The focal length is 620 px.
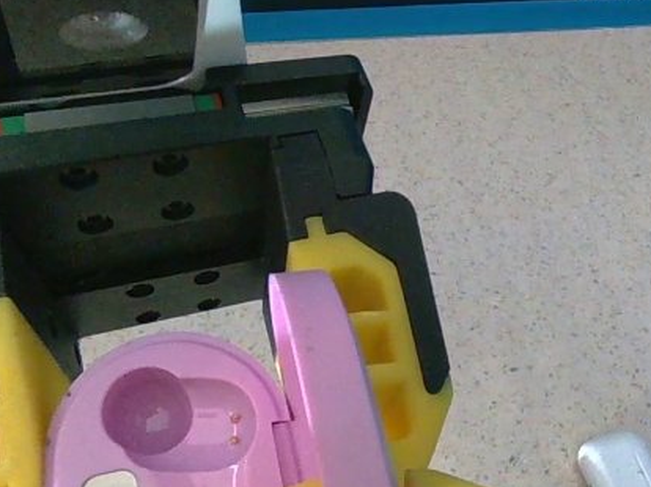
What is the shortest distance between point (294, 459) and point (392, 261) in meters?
0.040

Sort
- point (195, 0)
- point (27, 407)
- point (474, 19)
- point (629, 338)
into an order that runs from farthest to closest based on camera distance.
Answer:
point (474, 19) > point (629, 338) > point (27, 407) > point (195, 0)

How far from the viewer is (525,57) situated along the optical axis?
0.634 meters

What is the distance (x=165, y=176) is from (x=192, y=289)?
40mm

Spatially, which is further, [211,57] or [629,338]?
[629,338]

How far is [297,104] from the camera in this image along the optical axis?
13.0 centimetres

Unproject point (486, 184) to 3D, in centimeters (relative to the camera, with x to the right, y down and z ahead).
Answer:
(13.8, -5.0, 52.2)

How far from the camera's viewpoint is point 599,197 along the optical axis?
508 millimetres

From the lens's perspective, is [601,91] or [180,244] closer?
[180,244]

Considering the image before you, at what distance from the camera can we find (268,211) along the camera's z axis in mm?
136

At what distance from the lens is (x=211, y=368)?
0.352 ft

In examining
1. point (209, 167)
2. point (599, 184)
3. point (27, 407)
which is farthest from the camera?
point (599, 184)

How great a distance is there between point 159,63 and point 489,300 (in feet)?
1.287

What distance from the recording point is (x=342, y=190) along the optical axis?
119 millimetres

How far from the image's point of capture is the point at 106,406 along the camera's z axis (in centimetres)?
10.4

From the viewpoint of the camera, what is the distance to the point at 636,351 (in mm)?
417

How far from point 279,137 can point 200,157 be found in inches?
0.61

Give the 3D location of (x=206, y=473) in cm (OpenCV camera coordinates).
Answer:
(-1.9, 3.8, 10.0)

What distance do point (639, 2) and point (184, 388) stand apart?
78.6 cm

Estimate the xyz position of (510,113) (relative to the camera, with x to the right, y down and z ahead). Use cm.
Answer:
(17.5, -12.3, 57.8)

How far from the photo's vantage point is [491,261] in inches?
18.52

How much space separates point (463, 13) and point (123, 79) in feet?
2.214

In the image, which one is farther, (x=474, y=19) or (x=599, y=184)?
(x=474, y=19)
